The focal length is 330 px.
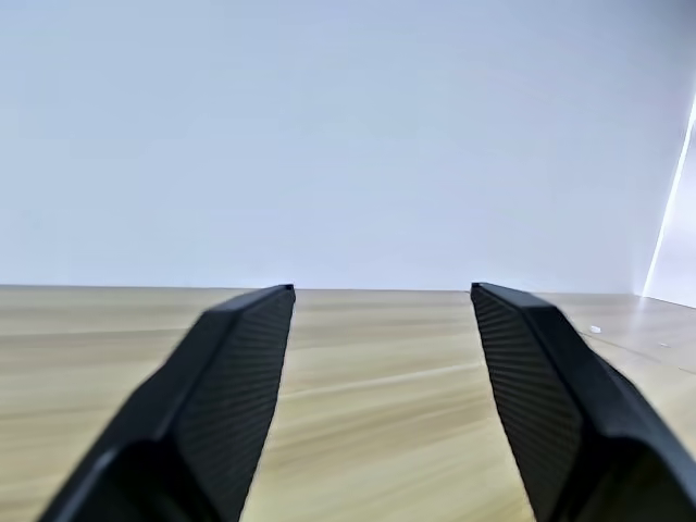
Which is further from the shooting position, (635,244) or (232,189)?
(635,244)

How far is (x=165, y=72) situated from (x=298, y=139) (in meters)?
0.215

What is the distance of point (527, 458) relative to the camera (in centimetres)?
6.7

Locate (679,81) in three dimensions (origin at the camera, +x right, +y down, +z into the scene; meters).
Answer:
(0.935, -0.570, 0.925)

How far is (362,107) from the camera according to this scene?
2.026 ft

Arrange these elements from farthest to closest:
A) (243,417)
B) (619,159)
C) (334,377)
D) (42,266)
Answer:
(619,159), (42,266), (334,377), (243,417)

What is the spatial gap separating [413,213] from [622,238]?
0.730m

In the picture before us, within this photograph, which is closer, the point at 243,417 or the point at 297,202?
the point at 243,417

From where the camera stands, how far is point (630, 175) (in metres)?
0.937

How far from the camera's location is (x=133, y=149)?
500 mm

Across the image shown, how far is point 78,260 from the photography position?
508mm

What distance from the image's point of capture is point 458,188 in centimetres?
73.9

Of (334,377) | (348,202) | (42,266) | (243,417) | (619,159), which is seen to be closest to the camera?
(243,417)

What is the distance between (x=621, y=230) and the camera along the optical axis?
0.979 meters

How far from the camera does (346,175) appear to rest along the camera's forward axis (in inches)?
25.19

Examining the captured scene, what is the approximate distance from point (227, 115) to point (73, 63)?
0.204m

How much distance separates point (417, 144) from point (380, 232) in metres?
0.193

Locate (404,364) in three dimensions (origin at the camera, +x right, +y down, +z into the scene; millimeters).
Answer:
(56, 102, 383)

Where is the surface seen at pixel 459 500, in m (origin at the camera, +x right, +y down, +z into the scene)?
(0.065, 0.140, 0.208)

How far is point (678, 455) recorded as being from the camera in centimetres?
4.1

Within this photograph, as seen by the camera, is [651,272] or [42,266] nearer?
[42,266]

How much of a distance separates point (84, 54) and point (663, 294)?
1574 mm

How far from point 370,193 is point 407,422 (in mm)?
487
